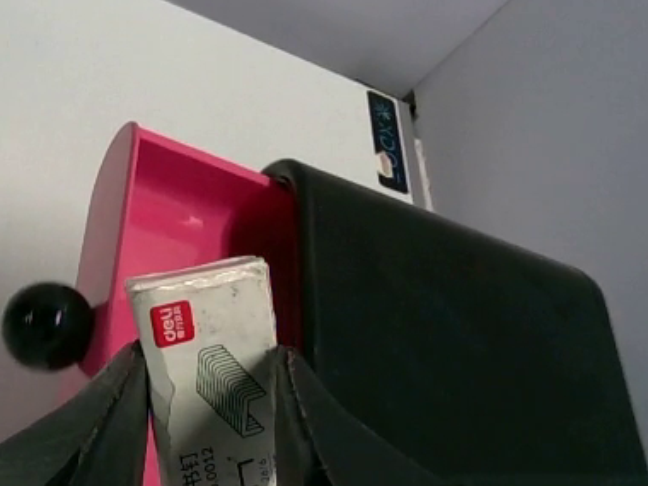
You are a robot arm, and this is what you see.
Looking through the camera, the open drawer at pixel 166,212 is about 29cm away.
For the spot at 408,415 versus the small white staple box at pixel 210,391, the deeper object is the spot at 408,415.
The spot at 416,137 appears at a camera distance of 73cm.
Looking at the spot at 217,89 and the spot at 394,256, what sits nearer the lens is the spot at 394,256.
